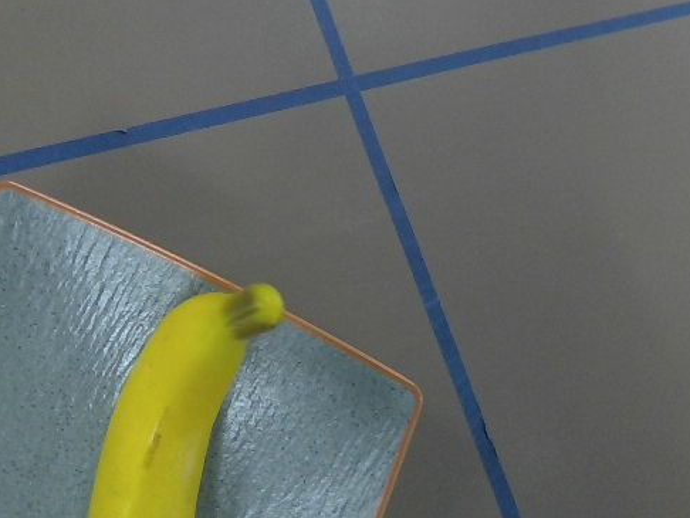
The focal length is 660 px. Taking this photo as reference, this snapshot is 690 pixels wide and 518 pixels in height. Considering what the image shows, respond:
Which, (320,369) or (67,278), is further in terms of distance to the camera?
(320,369)

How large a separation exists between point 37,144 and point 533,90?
0.303 m

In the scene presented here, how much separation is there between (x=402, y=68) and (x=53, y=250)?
239mm

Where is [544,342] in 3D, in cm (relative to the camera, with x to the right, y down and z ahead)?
(11.8, 5.0, 39.9)

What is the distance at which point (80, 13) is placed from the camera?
1.166 ft

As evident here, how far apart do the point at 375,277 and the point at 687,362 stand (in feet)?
0.696

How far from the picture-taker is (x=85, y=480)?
264 millimetres

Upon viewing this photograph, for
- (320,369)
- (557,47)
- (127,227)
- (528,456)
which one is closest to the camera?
(320,369)

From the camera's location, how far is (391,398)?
0.298 m

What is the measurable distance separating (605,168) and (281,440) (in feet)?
0.935

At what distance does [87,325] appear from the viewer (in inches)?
10.66

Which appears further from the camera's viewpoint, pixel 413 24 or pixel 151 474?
pixel 413 24

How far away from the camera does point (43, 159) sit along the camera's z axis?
0.334 metres

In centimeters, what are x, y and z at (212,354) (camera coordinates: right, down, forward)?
(-5.3, 3.8, 26.1)

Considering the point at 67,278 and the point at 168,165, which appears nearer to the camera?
the point at 67,278

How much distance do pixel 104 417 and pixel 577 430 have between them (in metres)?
0.268

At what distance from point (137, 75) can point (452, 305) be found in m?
0.220

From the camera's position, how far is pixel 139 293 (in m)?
0.276

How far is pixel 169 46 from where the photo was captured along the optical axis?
0.367 metres

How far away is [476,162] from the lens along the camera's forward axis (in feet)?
1.346

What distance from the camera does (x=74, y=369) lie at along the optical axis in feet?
0.884

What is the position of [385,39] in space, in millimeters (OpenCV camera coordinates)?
(25, -137, 409)

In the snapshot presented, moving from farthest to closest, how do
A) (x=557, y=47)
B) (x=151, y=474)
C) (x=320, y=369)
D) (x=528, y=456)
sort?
(x=557, y=47)
(x=528, y=456)
(x=320, y=369)
(x=151, y=474)
